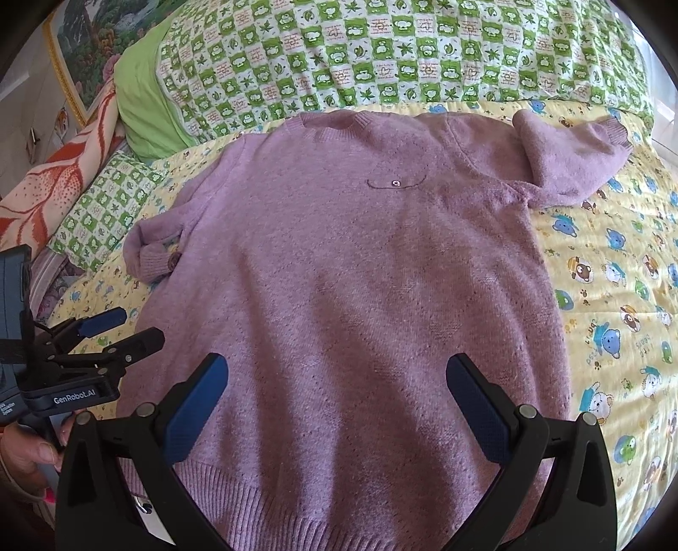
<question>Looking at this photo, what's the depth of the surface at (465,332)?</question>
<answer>16.4 cm</answer>
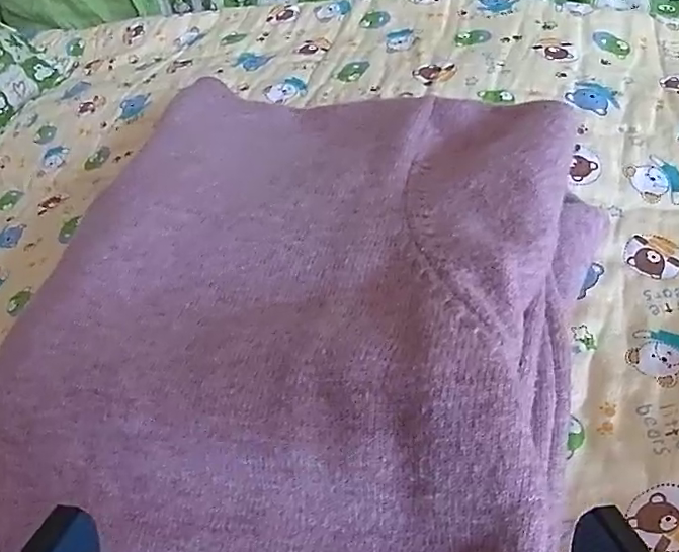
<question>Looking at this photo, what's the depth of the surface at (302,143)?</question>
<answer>32.9 cm</answer>
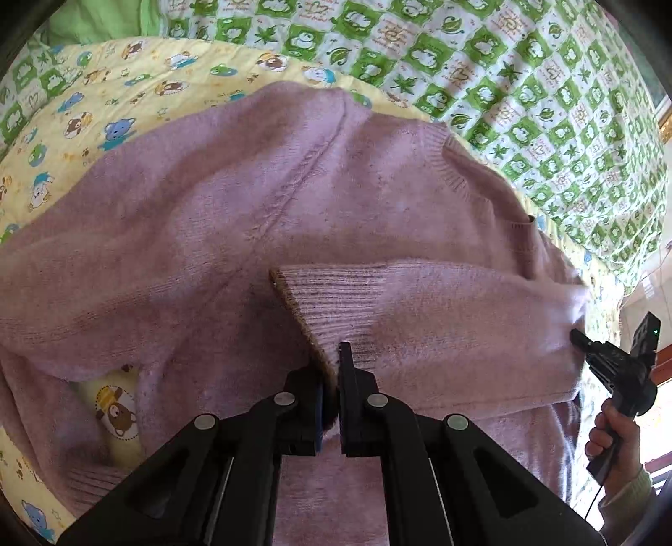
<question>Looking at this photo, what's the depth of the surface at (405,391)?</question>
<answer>14.0 cm</answer>
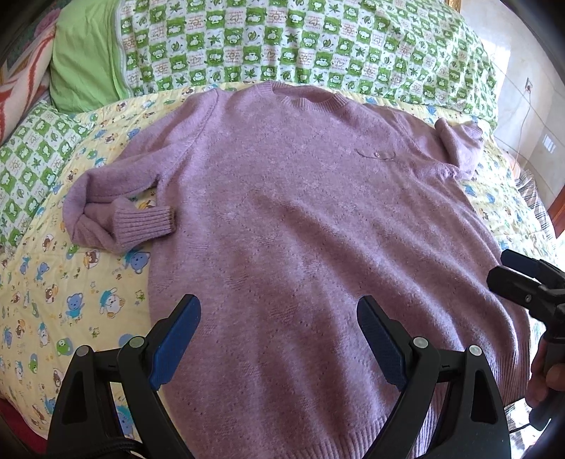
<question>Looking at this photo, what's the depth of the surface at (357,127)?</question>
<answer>33.5 cm</answer>
